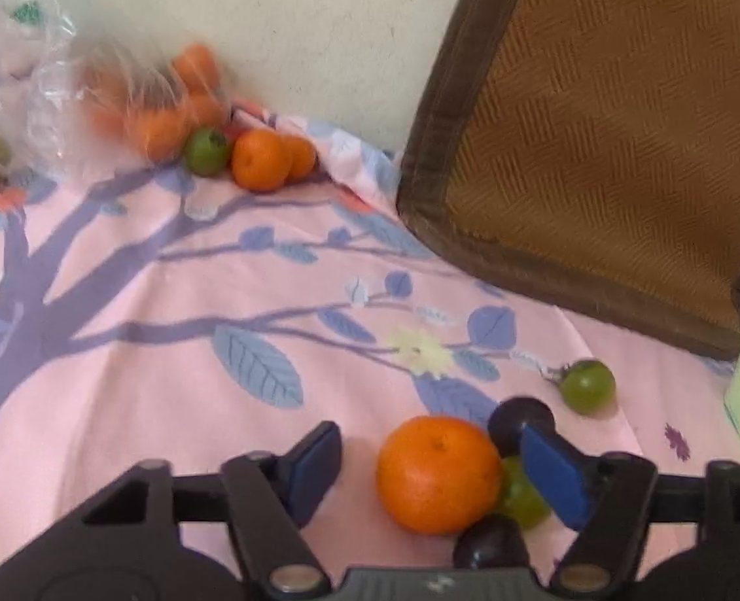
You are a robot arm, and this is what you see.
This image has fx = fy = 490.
When the point at <158, 46> and the point at <664, 548> are compared by distance to the camera, the closer is the point at <664, 548>.
Measured from the camera, the point at <469, 520> is 13.9cm away.
Between the point at <651, 339> and the point at <210, 569>, the one closer to the camera is the point at <210, 569>.
